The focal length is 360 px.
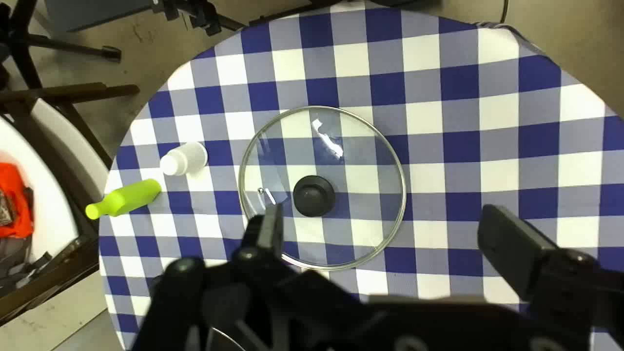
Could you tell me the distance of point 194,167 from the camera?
0.541 meters

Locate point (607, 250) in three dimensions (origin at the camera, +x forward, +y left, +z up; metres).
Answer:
(0.447, -0.367, -0.092)

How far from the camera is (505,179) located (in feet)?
1.493

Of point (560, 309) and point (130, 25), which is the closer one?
point (560, 309)

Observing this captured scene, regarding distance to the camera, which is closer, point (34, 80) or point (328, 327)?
point (328, 327)

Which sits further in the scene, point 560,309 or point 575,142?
point 575,142

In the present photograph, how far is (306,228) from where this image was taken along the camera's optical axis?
545 mm

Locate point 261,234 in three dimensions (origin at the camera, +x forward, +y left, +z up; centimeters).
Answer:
(13.0, 1.9, -2.1)

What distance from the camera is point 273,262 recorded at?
0.367 feet

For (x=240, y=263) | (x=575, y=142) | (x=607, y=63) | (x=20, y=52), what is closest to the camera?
(x=240, y=263)

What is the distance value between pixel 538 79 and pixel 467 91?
0.255 feet

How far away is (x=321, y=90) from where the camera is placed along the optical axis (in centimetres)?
48.6

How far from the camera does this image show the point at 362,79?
46.9cm

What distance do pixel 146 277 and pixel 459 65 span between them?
2.027ft

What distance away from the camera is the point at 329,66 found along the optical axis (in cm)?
47.5

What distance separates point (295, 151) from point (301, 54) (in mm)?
133

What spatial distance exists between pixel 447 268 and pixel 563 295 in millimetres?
447

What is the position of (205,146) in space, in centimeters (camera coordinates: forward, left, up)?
(55.6, 16.7, 4.7)

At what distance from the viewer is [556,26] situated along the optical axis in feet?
3.349

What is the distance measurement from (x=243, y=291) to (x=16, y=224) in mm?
1086

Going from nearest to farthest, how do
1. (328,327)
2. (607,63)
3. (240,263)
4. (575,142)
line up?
(328,327)
(240,263)
(575,142)
(607,63)

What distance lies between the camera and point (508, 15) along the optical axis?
1.043 m

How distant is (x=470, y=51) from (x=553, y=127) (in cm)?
13.3
